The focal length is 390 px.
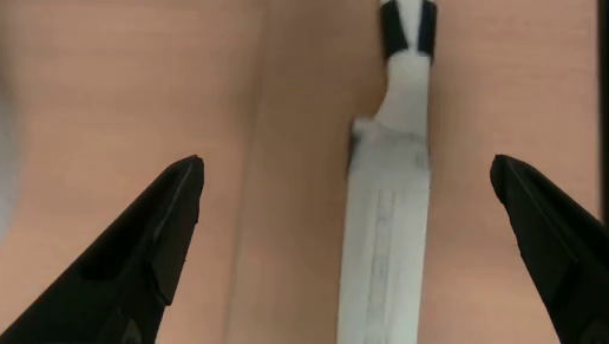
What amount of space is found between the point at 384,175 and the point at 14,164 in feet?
0.733

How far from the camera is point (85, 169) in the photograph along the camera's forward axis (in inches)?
9.38

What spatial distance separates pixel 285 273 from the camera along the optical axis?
0.696 ft

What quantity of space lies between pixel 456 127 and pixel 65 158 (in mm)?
234

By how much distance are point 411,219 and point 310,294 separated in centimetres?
6.7

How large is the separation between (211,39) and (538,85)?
19.8 centimetres

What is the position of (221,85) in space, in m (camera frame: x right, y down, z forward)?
(-0.050, -0.053, 0.239)

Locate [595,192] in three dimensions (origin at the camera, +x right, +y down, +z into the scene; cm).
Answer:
(15.7, 1.1, 20.0)

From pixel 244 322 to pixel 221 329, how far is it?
1.3 cm

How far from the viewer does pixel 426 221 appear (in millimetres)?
201

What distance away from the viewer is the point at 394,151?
20.2 centimetres

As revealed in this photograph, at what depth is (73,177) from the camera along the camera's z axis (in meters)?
0.238

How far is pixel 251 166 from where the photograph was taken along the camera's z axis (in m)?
0.226

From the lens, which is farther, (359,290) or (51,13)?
(51,13)

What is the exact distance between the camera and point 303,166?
223 millimetres

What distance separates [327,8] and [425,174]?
0.121m

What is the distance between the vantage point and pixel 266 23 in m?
0.244

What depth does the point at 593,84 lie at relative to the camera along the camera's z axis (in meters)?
0.211

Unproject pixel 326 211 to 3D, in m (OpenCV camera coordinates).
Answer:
(0.013, 0.022, 0.216)
